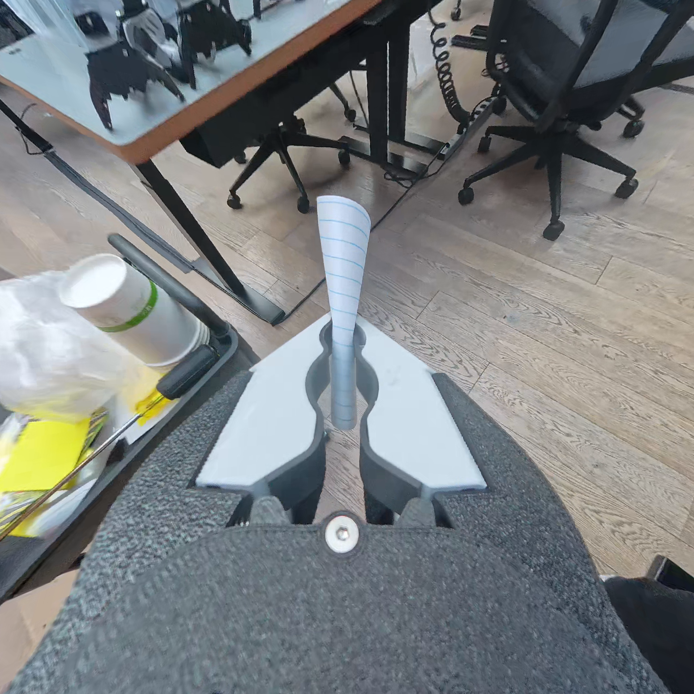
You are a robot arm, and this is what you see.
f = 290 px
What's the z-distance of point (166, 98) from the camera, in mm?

513 mm

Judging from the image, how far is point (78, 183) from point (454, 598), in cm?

272.0 cm

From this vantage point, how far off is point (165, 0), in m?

0.567 m

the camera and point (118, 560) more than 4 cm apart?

yes

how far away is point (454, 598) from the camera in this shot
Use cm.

4.4 cm

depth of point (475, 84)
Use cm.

175.7 cm

